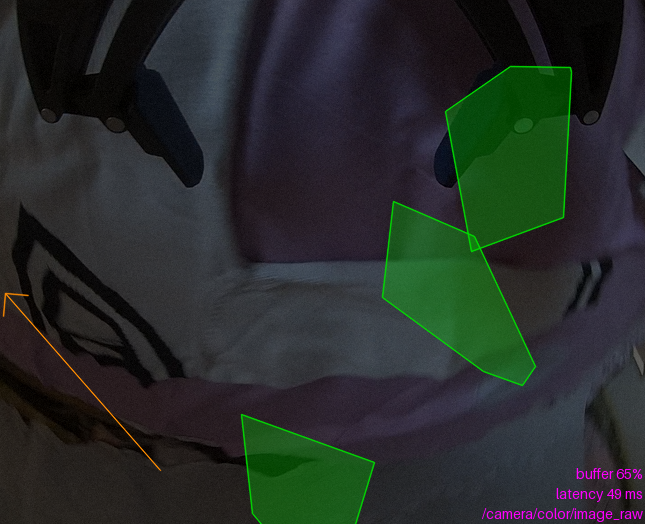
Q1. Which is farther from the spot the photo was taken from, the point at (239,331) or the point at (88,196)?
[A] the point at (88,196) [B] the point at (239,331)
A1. B

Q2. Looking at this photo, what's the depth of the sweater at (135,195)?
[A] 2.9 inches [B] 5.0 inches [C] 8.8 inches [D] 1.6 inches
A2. B

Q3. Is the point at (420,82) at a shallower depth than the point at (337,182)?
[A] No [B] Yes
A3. B

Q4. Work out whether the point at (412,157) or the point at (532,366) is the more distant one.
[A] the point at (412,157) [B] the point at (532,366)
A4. B

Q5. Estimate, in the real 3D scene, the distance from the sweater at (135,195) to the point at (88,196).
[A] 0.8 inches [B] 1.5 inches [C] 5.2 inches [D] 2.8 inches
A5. B

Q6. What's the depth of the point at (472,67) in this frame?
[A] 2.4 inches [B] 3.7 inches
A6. B

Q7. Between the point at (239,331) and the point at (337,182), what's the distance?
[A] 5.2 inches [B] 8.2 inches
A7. A

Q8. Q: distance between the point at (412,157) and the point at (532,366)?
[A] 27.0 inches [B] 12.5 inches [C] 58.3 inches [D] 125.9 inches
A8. B

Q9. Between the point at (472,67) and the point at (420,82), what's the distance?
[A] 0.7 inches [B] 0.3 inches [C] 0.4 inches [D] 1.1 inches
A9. D

